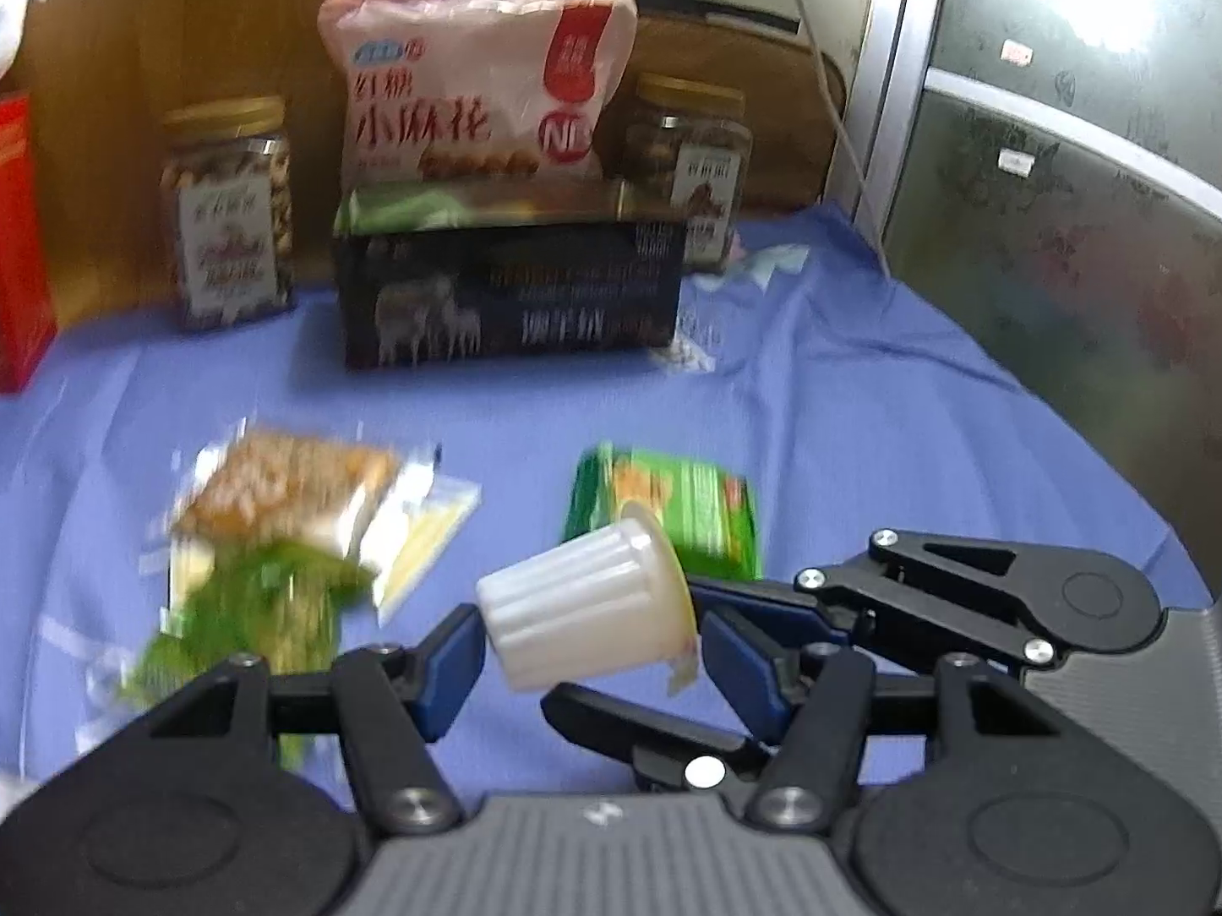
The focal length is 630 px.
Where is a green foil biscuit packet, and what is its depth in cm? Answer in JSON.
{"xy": [673, 500], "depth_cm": 25.3}
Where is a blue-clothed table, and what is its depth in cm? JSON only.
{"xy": [842, 416], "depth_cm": 35.4}
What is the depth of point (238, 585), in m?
0.20
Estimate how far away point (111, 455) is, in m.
0.25
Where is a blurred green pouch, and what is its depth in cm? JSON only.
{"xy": [267, 618], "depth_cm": 18.6}
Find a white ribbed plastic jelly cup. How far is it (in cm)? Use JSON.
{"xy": [580, 610], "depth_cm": 13.0}
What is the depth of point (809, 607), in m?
0.15
